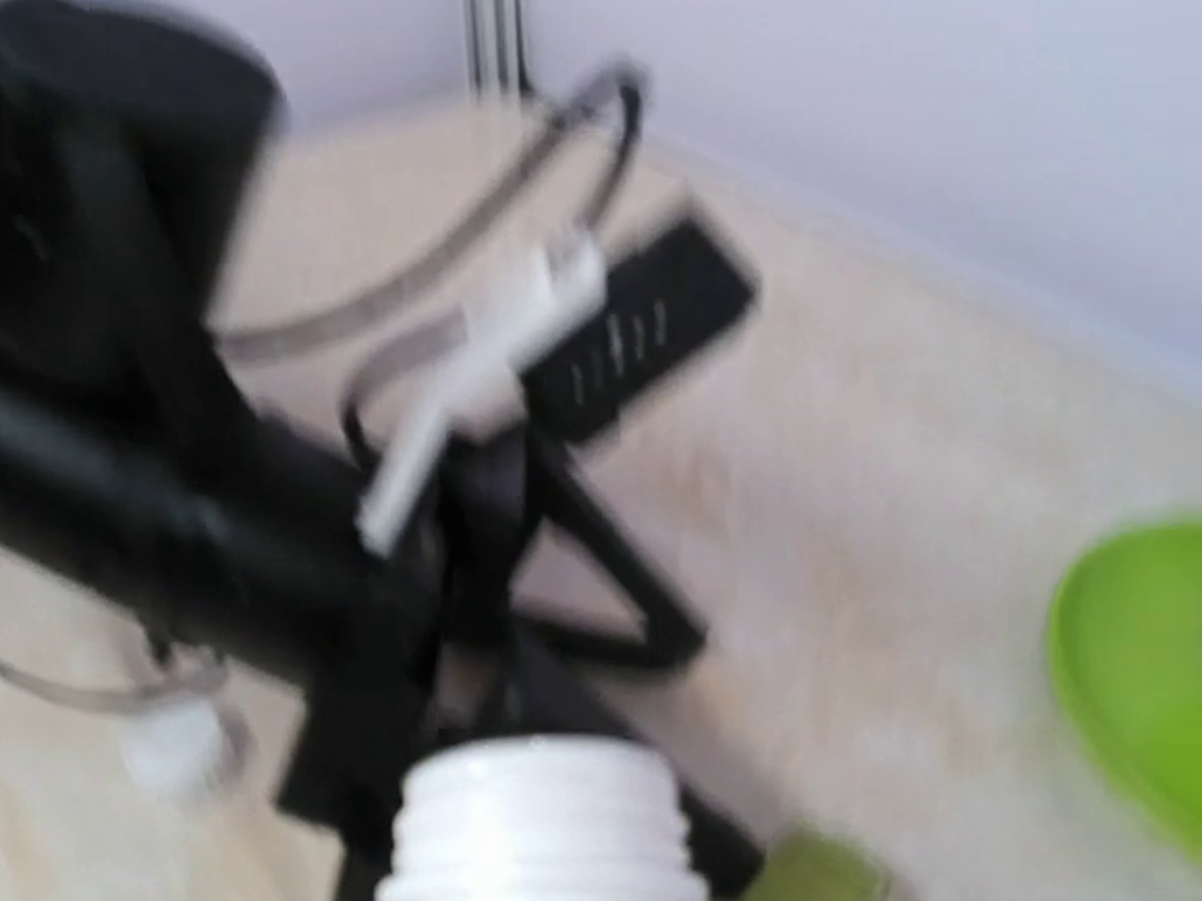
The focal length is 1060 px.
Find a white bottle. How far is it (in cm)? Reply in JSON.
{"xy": [540, 848], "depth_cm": 7.8}
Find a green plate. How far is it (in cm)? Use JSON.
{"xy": [1126, 619], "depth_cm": 30.8}
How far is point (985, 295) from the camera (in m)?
0.494
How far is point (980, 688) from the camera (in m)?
0.301
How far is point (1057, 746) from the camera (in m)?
0.282
